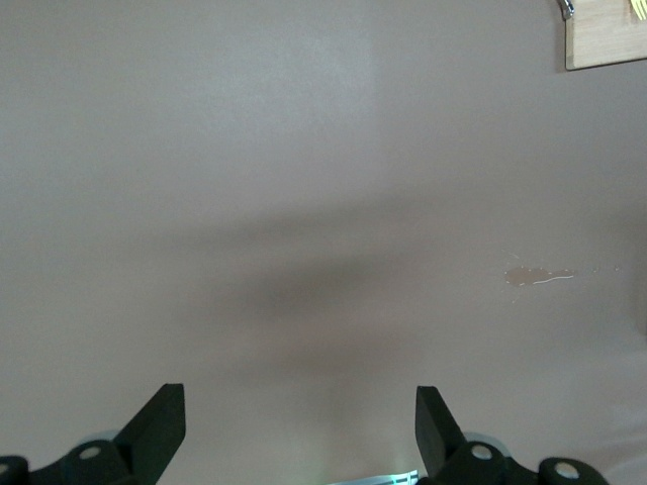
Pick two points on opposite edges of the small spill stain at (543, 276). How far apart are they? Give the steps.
Real span: about 10.5 cm
Opposite edges: (504, 276), (571, 276)
Span in the image = 571 - 504 = 67 px
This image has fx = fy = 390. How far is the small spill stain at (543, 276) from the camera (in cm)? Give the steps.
Depth = focal length * real span / span in the image = 390 * 10.5 / 67 = 61.1 cm
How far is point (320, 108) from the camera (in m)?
0.497
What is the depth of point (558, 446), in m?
0.675
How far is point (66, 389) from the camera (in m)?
0.578
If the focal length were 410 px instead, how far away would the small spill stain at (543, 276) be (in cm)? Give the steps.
Depth = focal length * real span / span in the image = 410 * 10.5 / 67 = 64.3 cm
